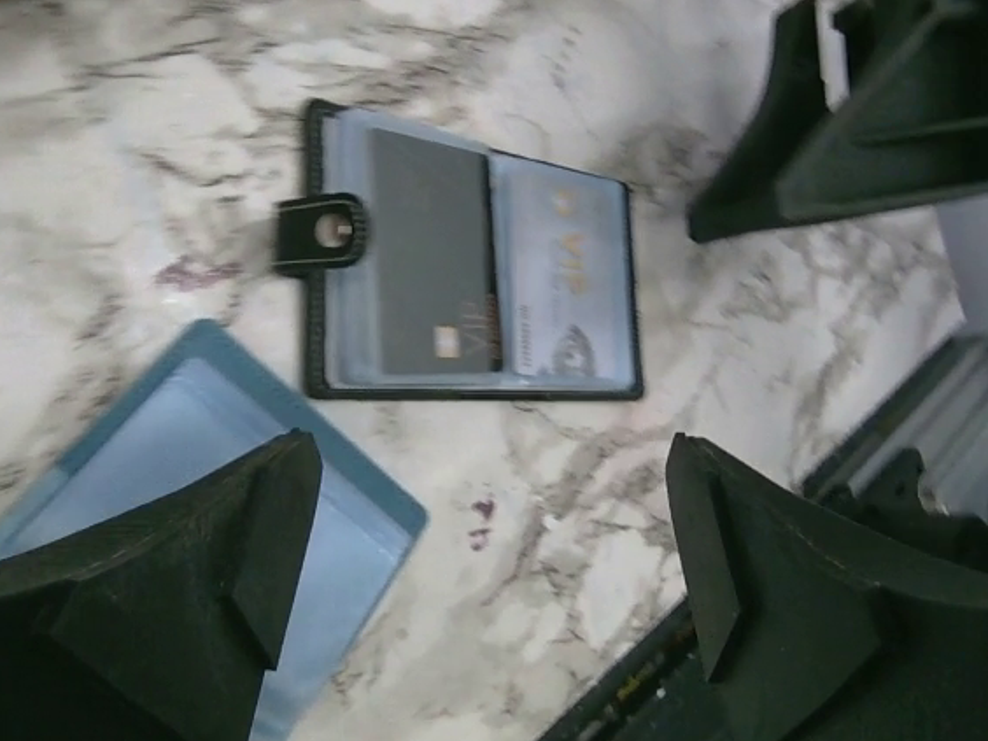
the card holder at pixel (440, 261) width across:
10 cm
